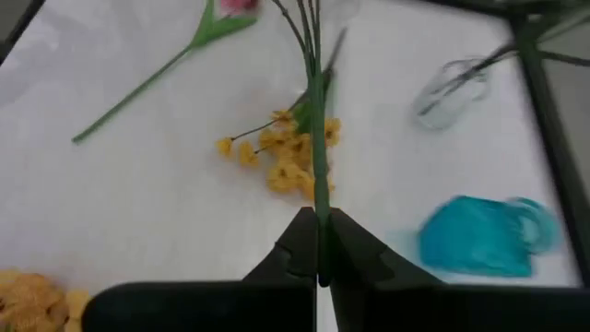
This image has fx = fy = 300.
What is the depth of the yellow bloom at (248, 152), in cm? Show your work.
True span ≈ 2.6 cm
Endpoints: (248, 142), (248, 166)
Apparent span = 166 − 142 = 24 px
Depth = focal length × true span ÷ apparent span = 300 × 2.6 ÷ 24 = 32.5 cm
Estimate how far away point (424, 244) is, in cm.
32.3
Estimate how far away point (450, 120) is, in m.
0.390
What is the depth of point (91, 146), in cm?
32.7
